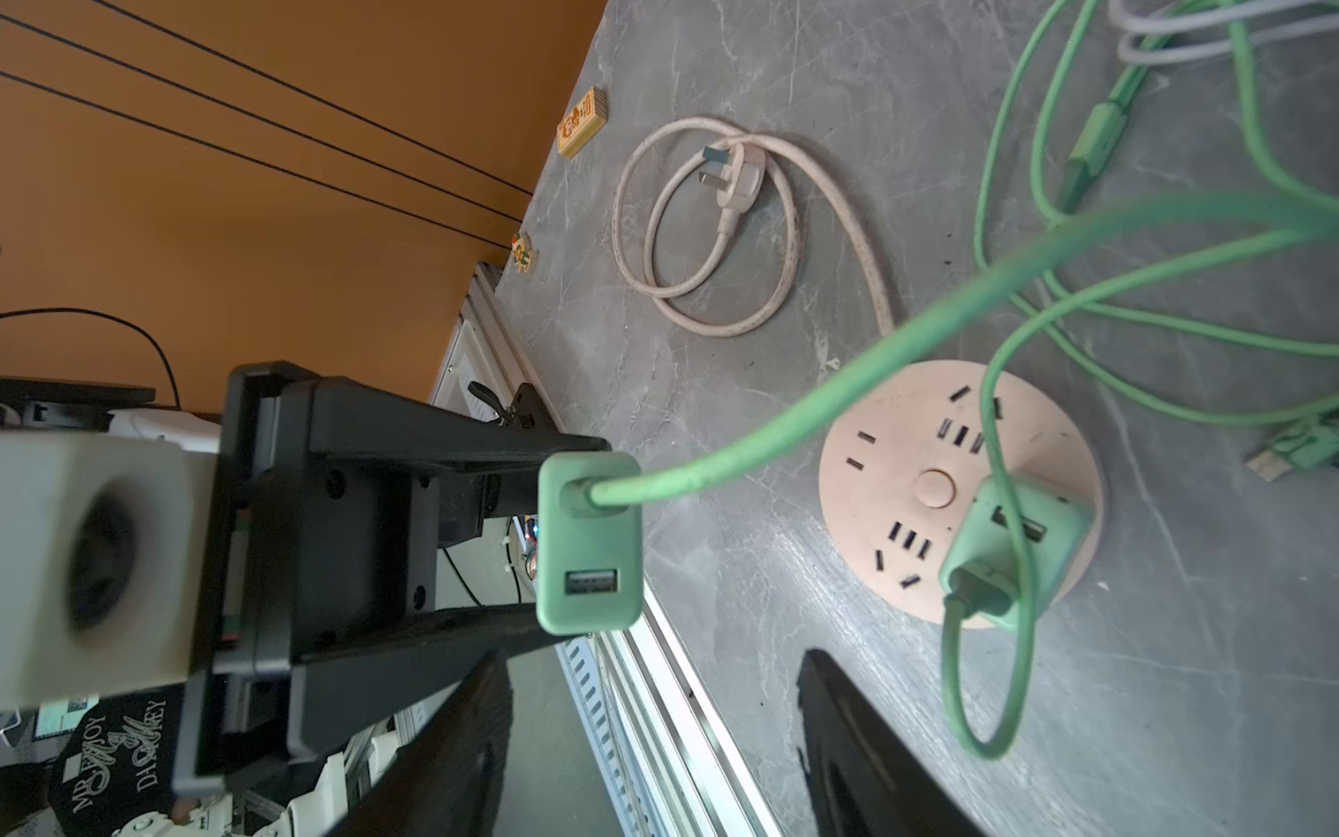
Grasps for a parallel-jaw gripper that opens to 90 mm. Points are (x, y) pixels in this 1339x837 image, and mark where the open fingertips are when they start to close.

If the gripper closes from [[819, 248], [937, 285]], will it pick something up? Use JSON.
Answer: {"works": true}

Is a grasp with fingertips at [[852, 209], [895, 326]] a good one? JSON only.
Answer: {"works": false, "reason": "too_narrow"}

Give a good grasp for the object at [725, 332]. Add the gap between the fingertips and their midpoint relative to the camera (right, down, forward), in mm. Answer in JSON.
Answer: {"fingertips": [[715, 207], [776, 121]], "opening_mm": 58, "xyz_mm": [57, -144, 300]}

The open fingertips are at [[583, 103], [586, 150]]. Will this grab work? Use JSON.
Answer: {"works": true}

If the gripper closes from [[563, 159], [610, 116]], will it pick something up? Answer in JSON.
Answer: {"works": true}

